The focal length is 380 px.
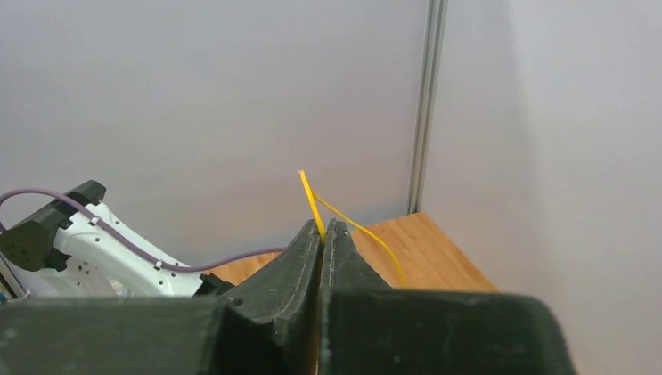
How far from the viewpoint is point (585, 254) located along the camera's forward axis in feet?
2.15

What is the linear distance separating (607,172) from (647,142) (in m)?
0.07

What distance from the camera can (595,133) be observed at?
1.934 ft

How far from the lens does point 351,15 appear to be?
32.09 inches

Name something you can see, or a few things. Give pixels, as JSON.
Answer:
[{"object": "yellow cable", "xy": [310, 197]}]

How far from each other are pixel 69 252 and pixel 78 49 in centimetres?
39.9

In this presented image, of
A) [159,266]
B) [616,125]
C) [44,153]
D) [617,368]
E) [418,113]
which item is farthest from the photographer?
[418,113]

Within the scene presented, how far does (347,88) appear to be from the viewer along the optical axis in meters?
0.90

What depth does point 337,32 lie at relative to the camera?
82.4cm

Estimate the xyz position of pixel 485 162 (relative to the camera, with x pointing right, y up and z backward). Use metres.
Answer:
(0.344, 0.056, -0.846)

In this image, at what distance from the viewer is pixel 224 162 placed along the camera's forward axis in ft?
2.91

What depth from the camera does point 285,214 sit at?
102.7cm

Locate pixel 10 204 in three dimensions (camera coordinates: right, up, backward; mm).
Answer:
(-639, -34, -764)

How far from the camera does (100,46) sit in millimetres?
684

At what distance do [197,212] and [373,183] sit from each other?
476 millimetres

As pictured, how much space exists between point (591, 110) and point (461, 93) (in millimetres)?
314

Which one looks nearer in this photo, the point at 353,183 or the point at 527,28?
the point at 527,28

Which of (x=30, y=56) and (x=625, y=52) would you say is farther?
(x=30, y=56)
